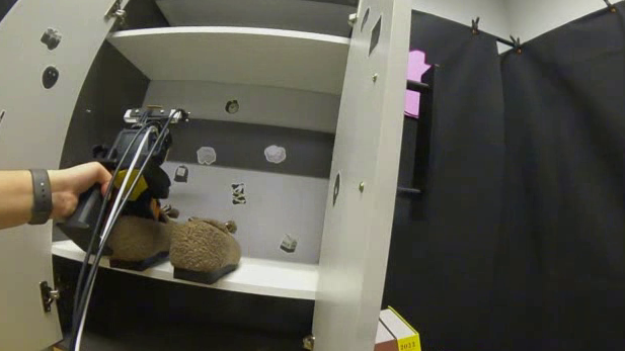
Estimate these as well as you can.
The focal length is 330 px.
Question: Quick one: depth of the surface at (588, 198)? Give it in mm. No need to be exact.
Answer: 636

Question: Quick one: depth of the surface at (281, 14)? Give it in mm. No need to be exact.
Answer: 656

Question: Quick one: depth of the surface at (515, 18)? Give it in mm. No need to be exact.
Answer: 1568

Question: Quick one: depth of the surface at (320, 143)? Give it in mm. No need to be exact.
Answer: 770

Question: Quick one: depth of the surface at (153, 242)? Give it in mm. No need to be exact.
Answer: 434

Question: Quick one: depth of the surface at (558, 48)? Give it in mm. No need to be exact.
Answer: 789

